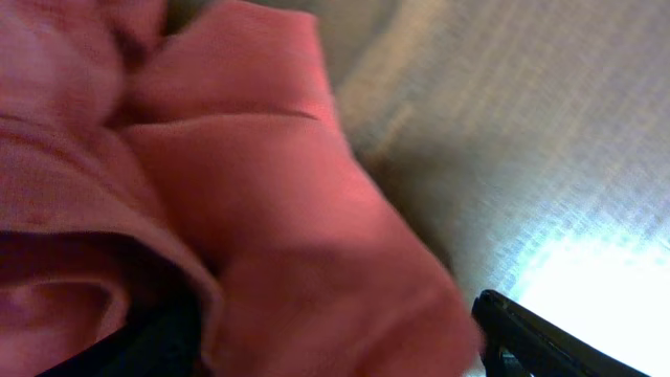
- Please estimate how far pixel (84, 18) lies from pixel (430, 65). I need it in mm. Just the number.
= 114
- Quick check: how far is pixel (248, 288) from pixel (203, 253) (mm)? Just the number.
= 16
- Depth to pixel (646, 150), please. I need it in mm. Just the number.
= 94
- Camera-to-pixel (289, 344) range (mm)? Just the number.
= 90
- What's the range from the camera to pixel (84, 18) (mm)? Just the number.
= 111
